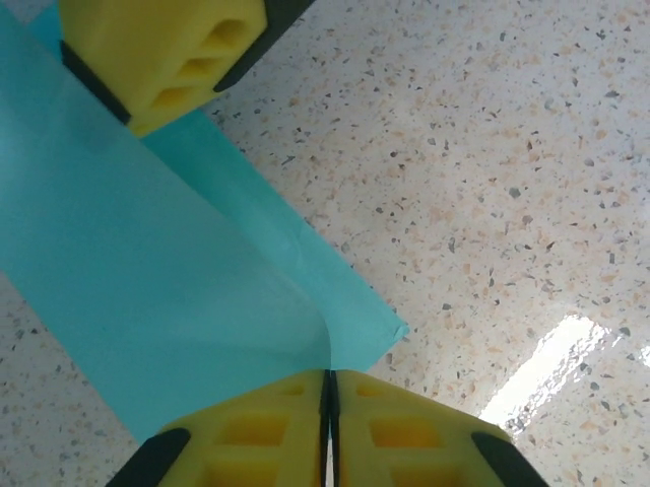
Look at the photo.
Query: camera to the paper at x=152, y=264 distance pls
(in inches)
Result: 5.5 in
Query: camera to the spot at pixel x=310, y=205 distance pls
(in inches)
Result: 5.6 in
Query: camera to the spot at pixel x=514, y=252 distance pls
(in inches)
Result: 5.3 in
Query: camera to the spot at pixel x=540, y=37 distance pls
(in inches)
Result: 5.7 in
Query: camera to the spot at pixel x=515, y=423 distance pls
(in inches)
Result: 5.1 in
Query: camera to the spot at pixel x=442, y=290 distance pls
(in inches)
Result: 5.3 in
